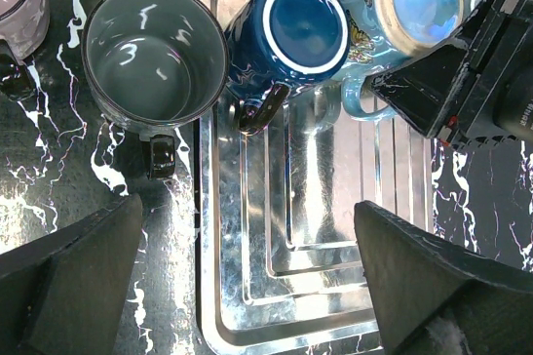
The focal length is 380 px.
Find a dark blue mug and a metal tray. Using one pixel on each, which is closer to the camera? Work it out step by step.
Dark blue mug: at (286, 37), depth ≈ 27.1 cm
Metal tray: at (285, 288), depth ≈ 35.2 cm
Depths: 27.1 < 35.2
Closer: dark blue mug
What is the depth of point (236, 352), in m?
0.322
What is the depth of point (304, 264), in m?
0.361
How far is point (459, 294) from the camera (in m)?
0.076
